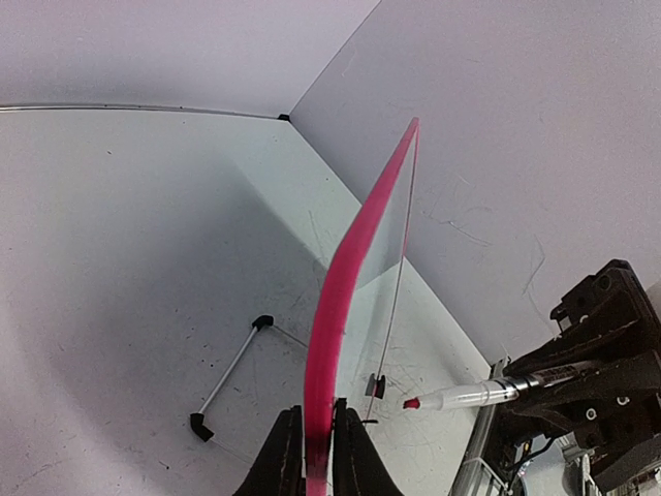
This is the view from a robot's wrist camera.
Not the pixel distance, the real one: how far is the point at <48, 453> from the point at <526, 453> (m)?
It comes to 0.647 m.
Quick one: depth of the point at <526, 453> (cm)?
About 45.2 cm.
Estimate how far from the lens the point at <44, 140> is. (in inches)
It's roughly 12.6 in from the lens.
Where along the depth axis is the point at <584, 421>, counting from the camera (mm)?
135 mm or so.
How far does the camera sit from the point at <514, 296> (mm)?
The camera is 612 mm from the point at <514, 296>.
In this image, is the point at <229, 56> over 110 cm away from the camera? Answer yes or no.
no
